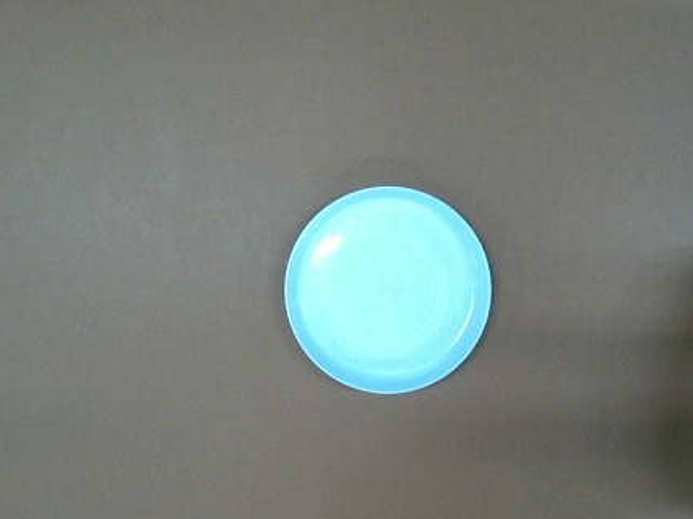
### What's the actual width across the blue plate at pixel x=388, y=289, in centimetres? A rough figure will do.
19 centimetres

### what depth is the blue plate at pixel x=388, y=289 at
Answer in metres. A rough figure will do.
0.58 metres

